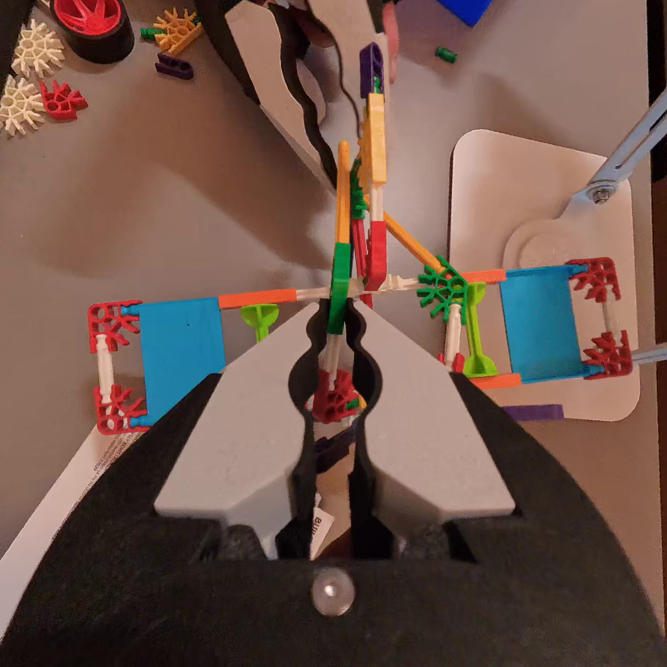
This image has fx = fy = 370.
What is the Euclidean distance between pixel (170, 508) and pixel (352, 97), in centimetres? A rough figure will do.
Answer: 19 centimetres
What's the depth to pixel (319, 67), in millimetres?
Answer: 286 millimetres
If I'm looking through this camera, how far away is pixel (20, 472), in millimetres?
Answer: 211 millimetres
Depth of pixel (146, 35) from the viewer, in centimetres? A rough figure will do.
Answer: 26 centimetres
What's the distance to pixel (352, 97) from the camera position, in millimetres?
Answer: 185 millimetres
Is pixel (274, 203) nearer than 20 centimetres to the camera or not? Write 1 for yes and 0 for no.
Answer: 0
